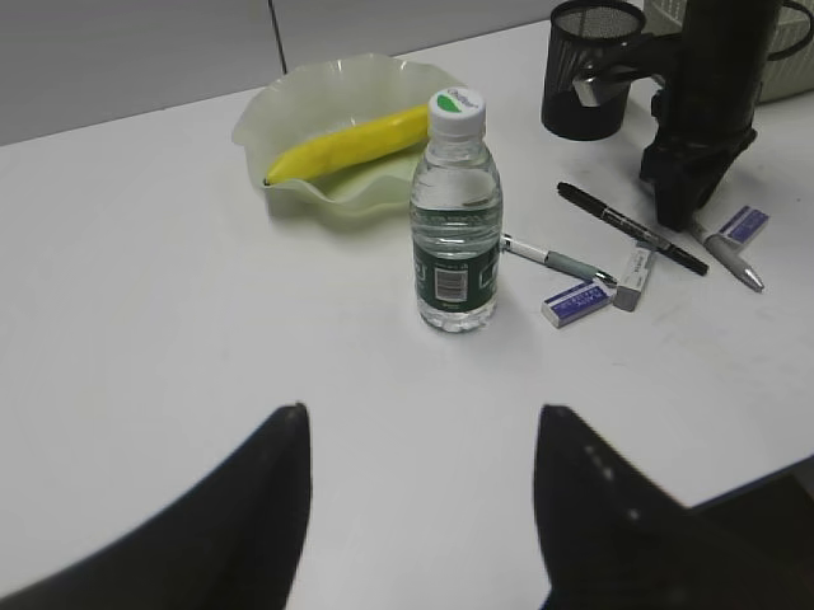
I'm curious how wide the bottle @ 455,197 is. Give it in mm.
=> 55 mm
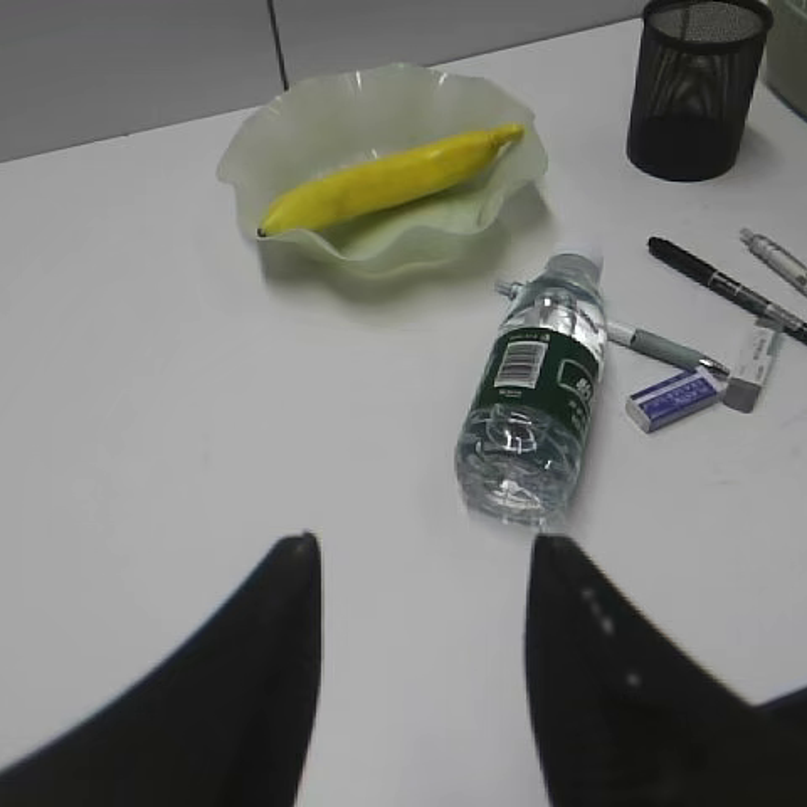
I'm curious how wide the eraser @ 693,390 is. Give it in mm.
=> 22 mm
